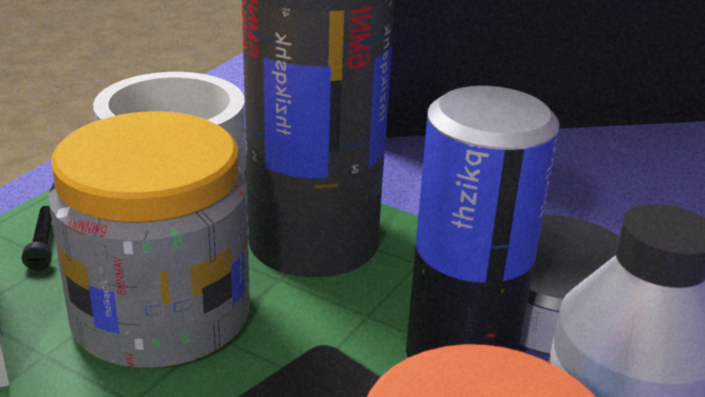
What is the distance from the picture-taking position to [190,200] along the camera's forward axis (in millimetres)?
361

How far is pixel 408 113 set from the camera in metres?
0.607

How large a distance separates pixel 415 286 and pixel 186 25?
250.9 cm

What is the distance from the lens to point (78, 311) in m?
0.390

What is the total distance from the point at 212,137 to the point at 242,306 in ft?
0.275

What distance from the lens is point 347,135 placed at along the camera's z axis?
42.8cm

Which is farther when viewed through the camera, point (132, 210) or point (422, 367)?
point (132, 210)

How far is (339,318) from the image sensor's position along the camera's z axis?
17.25 inches

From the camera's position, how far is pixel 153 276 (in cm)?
36.7

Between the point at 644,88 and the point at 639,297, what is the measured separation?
38.9 centimetres

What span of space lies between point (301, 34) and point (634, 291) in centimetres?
19.7

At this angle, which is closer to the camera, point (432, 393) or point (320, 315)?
point (432, 393)

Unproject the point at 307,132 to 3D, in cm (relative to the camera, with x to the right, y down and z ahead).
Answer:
(-2.2, -3.2, 42.3)

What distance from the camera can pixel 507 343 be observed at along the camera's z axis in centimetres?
38.0

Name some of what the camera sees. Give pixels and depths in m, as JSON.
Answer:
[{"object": "can", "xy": [479, 217], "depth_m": 0.341}, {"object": "laptop", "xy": [551, 58], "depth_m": 0.589}, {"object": "jar", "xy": [151, 237], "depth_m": 0.358}, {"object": "bolt", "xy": [38, 248], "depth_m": 0.456}]

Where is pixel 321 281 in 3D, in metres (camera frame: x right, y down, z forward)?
(-0.017, 0.045, 0.465)

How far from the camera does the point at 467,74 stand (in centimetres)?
58.7

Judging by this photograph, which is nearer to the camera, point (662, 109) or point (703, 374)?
point (703, 374)
